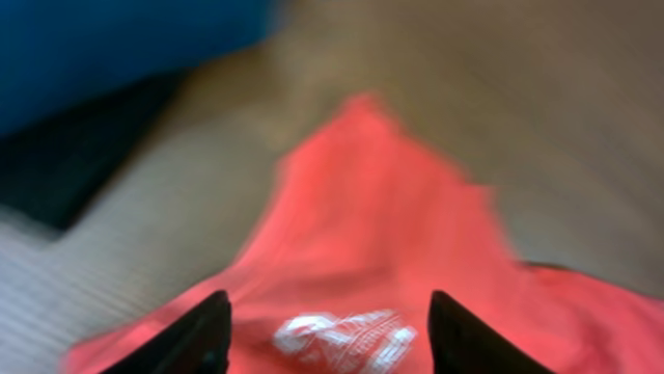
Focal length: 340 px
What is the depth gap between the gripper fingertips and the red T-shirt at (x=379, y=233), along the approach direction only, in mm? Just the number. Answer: 144
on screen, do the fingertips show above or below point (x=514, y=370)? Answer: above
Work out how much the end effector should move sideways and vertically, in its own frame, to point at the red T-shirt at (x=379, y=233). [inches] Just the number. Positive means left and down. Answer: -1.4, 2.8
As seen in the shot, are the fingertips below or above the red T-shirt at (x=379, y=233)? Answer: below
